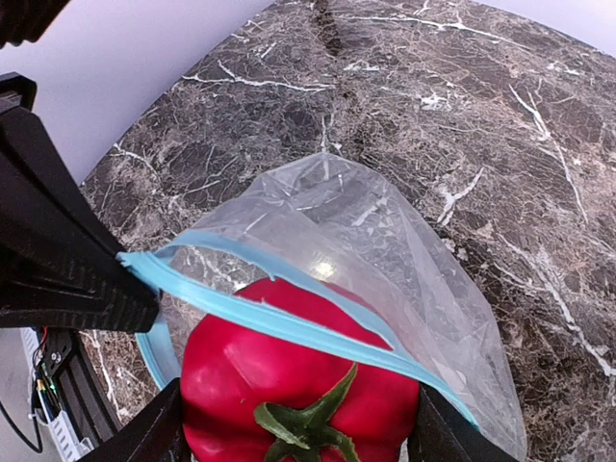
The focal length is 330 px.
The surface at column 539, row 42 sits 11.5 inches from the camera.
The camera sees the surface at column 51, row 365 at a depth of 12.3 inches.
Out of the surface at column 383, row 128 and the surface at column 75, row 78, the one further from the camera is the surface at column 75, row 78.
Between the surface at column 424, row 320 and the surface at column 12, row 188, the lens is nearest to the surface at column 12, row 188.
